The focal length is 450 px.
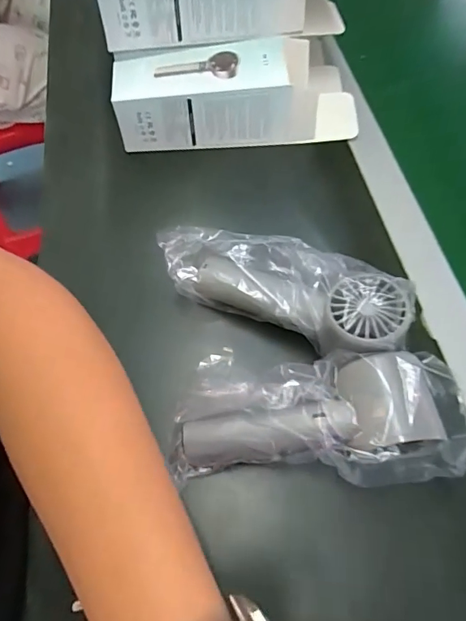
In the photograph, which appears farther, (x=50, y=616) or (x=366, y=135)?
(x=366, y=135)

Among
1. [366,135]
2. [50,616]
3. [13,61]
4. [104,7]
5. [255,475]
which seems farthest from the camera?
[13,61]

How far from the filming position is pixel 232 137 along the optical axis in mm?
440

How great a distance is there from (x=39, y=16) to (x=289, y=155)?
80.3 centimetres

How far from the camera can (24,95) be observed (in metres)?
0.84

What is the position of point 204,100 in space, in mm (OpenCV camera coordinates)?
(-26, -190, 406)

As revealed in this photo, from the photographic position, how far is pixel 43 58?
2.821 ft

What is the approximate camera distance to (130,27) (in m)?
0.41

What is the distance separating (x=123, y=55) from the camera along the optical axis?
42.2 cm

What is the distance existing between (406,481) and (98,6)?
455mm

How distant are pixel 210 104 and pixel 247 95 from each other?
0.04 metres

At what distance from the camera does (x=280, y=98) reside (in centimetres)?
41.9

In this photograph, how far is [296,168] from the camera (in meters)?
0.48

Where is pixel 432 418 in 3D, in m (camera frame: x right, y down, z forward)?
(0.116, 0.062, 0.258)

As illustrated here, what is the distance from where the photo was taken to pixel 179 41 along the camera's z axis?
0.42 meters

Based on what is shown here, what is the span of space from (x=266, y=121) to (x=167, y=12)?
13.3 cm

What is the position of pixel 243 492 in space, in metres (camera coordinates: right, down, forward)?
(0.007, 0.129, 0.316)

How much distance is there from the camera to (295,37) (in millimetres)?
438

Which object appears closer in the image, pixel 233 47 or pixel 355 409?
pixel 355 409

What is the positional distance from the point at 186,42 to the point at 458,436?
0.41 m

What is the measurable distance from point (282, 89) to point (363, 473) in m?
0.34

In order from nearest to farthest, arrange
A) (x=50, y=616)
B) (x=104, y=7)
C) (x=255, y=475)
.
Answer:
(x=50, y=616)
(x=255, y=475)
(x=104, y=7)
